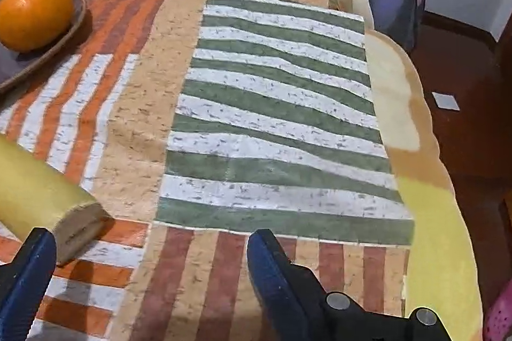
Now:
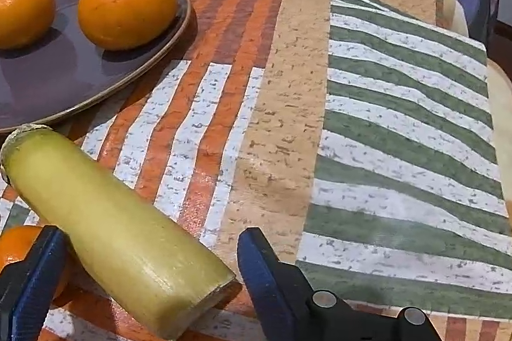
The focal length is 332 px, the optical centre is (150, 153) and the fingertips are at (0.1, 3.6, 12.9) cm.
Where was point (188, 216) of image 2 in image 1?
[71, 169]
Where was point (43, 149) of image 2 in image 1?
out of view
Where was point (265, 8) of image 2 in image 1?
[149, 7]
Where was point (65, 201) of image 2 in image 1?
out of view
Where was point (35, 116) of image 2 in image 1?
out of view
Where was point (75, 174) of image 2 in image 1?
out of view
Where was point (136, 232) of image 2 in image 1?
[32, 185]
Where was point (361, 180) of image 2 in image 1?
[214, 130]
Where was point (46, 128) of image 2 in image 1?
out of view
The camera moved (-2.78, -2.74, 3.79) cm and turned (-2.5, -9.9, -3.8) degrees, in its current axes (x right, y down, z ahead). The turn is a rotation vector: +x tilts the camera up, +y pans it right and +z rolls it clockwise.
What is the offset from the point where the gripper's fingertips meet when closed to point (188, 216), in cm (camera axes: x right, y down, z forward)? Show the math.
Same point in image 1: (71, 169)
Lens distortion: small
Corrected for the turn = (71, 169) rotated by (2.5, 9.9, 3.8) degrees = (129, 151)
Shift in y = 151 - 216 = -65 px
Pixels from centre = 151 - 153 = -2 px
Depth = (focal length · move down - pixels from centre · move ahead) / shift = (332 · (-2.74) - (-2) · 3.79) / (-65) = (-909.68 - (-7.58)) / (-65) = -902.1 / (-65) = 13.9 cm
Right of the camera = (x - centre x) · depth / focal length = (188 - 150) · 13.9 / 332 = 1.6 cm
Down from the camera = (y - centre y) · depth / focal length = (216 - 153) · 13.9 / 332 = 2.6 cm
Offset = (right, down, depth) - fingertips = (1.6, 2.6, 13.9) - (0.1, 3.6, 12.9) = (1.5, -1.0, 1.0) cm
Between the fingers? maybe
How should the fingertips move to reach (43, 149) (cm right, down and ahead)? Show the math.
Same point in image 1: out of view, so can't triangulate
Depth ≈ 13.8 cm
Right of the camera ≈ -4.6 cm
Down from the camera ≈ -0.2 cm
Offset = (right, down, depth) - fingertips = (-4.6, -0.2, 13.8) - (0.1, 3.6, 12.9) = (-4.7, -3.8, 0.9) cm
Between the fingers? no
